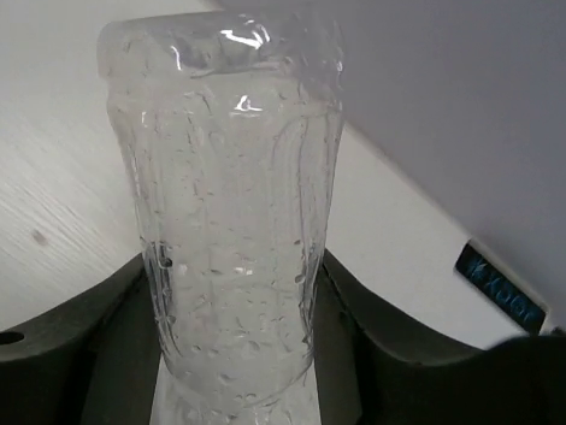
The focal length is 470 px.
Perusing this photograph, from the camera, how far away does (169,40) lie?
6.21 inches

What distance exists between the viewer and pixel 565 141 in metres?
0.295

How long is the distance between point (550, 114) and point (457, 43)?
2.78 inches

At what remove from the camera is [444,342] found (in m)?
0.079

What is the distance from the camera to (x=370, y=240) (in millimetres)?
402

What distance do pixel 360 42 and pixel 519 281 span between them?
273 mm

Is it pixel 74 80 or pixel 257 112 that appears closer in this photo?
pixel 257 112

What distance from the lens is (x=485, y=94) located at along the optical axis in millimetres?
300

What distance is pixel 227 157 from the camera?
154mm

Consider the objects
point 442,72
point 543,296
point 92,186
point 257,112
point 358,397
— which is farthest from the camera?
point 543,296

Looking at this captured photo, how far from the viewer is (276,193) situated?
6.49 inches

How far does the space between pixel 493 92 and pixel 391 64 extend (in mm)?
67

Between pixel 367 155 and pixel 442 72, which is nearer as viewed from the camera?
pixel 442 72

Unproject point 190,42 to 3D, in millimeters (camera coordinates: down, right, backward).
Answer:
(-59, -32, -161)

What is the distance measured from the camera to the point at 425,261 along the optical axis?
42.0cm

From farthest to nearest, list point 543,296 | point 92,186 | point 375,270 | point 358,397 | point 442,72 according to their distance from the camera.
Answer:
point 543,296, point 375,270, point 92,186, point 442,72, point 358,397

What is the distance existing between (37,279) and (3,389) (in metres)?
0.284

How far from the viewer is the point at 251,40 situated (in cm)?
17.2

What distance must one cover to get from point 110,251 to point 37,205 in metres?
0.057

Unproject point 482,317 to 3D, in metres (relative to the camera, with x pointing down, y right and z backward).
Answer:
(0.094, 0.179, -0.433)

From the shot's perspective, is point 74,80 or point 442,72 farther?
point 74,80

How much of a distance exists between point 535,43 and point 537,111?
0.158ft

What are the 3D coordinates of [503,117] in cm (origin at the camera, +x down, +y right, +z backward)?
(-6.1, 14.1, -30.6)
